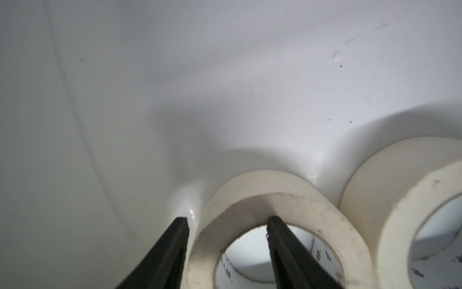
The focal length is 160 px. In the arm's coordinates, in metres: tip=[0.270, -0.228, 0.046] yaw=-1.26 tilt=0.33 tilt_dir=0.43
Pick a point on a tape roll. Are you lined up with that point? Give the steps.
Tape roll: pixel (262, 194)
Going straight down, the gripper lands at: (227, 227)
Error right in the image ≈ 0.018 m
Error up in the image ≈ 0.021 m
Image right, in the arm's axes = (cos(yaw), sin(yaw)) = (cos(-1.26), sin(-1.26)) = (0.306, -0.952)
Image up, in the arm's axes = (-sin(yaw), cos(yaw)) = (0.952, 0.306)
Move = error right * image right + error up * image up = 0.018 * (0.306, -0.952) + 0.021 * (0.952, 0.306) = (0.025, -0.011) m
New position = tip + move = (0.270, -0.228) + (0.025, -0.011) = (0.295, -0.239) m
Length of the move = sqrt(0.025^2 + (-0.011)^2) = 0.027 m
Lined up (within 0.02 m)? 0.027 >= 0.02, so no
